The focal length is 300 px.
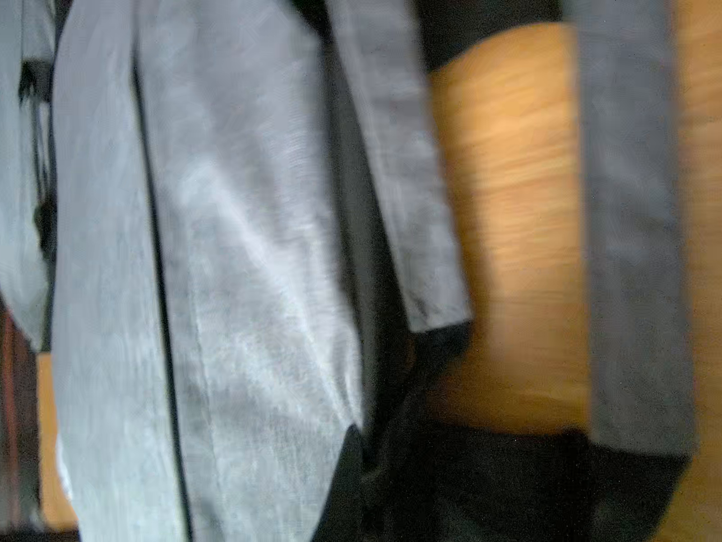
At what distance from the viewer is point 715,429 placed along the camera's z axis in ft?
0.221

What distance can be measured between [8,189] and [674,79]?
58.7 cm

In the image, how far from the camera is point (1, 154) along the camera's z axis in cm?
37.3

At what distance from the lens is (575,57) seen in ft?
0.239

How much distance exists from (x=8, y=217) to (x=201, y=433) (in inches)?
18.41

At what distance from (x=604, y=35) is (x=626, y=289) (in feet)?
0.182

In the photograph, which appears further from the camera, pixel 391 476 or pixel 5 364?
pixel 5 364

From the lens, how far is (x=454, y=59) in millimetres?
85

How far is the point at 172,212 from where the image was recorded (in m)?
0.137

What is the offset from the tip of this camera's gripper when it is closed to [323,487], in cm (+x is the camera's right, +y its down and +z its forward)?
(-1.4, 2.6, 2.0)

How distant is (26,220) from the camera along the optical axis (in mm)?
345

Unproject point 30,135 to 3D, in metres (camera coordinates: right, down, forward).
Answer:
(-0.364, -0.139, 0.330)

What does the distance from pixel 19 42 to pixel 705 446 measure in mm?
589

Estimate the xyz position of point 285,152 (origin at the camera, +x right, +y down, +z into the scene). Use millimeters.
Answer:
(-25, -37, 101)

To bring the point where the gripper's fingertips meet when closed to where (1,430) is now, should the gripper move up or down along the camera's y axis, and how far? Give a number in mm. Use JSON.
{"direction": "down", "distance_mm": 201}

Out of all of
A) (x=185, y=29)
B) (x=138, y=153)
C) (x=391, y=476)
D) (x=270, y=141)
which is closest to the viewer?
(x=391, y=476)

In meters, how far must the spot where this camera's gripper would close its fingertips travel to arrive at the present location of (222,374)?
0.061

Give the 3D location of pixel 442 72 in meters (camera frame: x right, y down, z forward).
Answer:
(0.023, -0.053, 0.087)

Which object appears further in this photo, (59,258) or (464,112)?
(59,258)

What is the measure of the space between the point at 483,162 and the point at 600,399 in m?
0.065

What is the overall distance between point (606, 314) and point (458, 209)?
45mm

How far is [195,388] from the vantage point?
0.416ft

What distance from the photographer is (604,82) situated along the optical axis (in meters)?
0.071

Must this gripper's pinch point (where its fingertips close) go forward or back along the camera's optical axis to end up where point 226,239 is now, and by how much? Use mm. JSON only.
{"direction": "forward", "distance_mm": 23}

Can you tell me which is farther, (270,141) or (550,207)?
(270,141)

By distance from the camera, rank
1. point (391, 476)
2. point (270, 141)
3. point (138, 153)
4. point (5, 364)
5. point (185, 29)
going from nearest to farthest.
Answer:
point (391, 476) < point (270, 141) < point (185, 29) < point (138, 153) < point (5, 364)

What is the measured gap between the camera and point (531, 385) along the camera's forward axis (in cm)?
8.9
